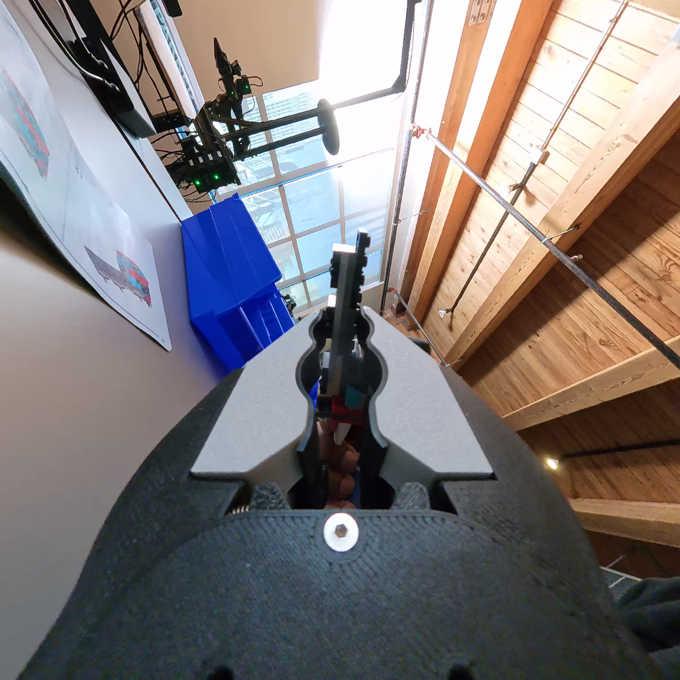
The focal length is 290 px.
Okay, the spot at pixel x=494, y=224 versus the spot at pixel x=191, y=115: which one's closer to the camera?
the spot at pixel x=191, y=115

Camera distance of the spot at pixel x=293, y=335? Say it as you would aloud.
eleven centimetres

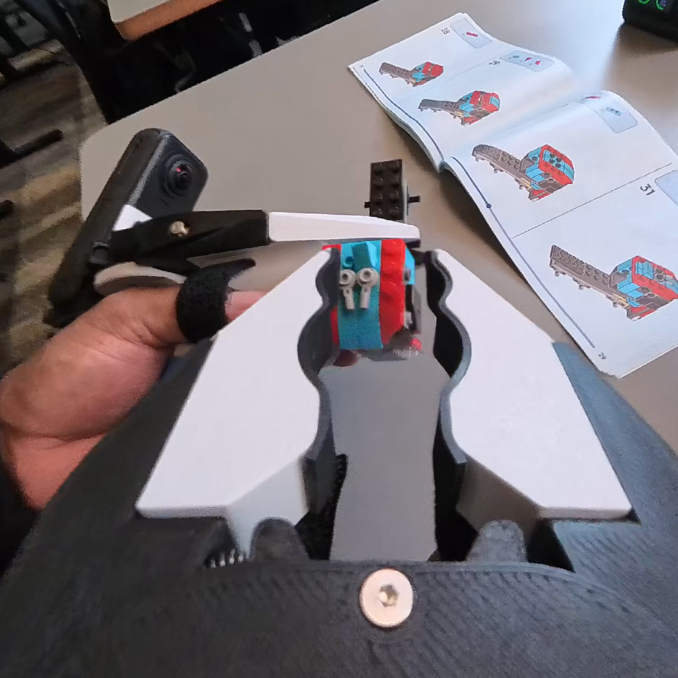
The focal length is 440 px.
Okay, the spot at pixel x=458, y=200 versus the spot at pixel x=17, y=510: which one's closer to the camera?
the spot at pixel x=17, y=510

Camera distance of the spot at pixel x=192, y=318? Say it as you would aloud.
eighteen centimetres

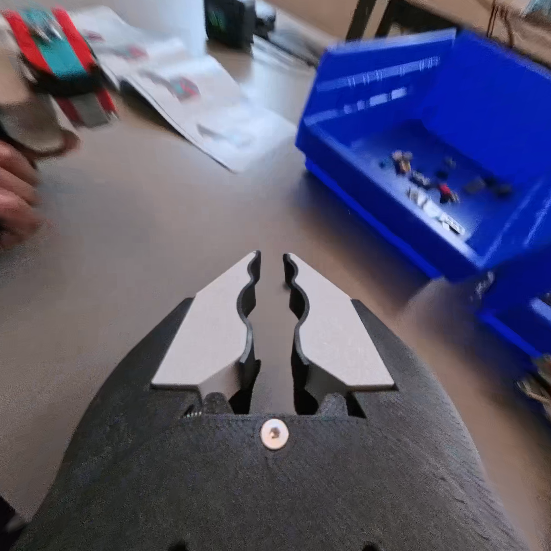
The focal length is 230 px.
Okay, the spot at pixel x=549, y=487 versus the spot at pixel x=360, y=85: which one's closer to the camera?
the spot at pixel x=549, y=487

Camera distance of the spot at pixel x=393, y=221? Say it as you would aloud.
twenty centimetres

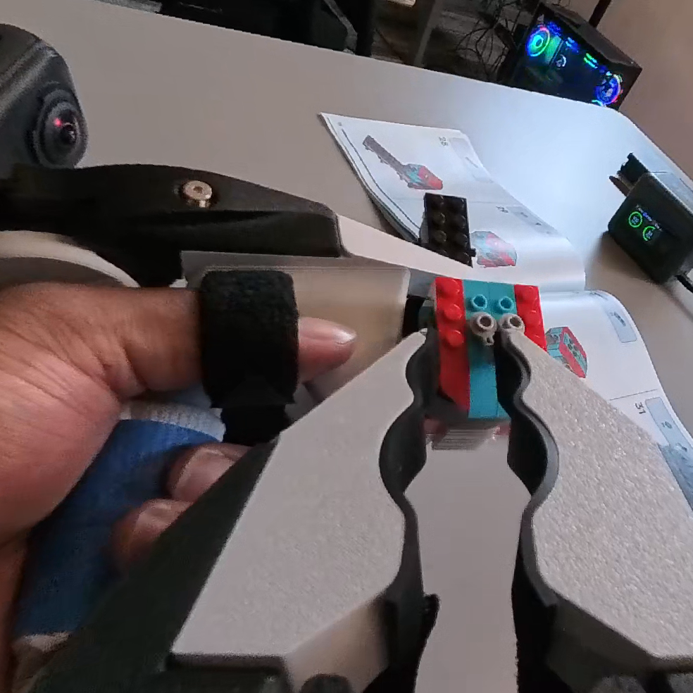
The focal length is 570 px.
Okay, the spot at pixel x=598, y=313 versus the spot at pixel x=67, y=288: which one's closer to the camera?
the spot at pixel x=67, y=288

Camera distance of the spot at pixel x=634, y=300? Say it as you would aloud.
forty-one centimetres

